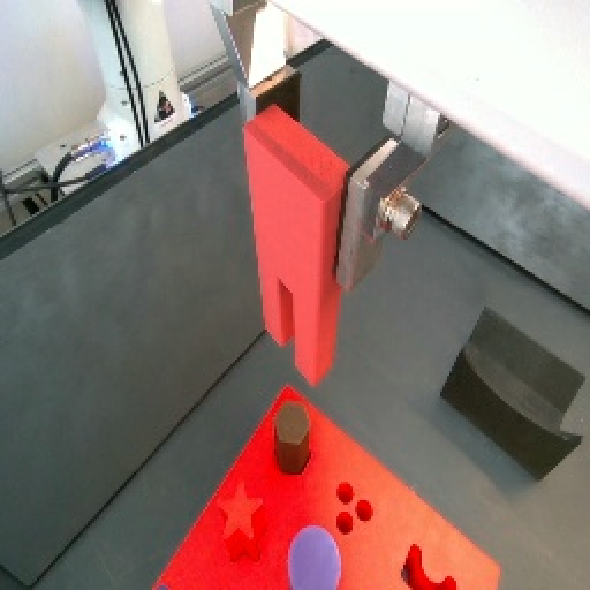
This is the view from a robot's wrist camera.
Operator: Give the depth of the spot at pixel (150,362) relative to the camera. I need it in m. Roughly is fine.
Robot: 0.40 meters
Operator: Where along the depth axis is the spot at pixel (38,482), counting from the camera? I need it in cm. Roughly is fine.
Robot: 34 centimeters
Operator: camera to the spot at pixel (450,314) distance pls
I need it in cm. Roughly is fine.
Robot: 50 centimeters
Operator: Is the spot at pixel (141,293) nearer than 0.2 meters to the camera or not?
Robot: nope
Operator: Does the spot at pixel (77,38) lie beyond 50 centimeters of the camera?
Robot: yep
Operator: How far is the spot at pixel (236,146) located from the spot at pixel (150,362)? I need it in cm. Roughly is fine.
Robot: 23 centimeters
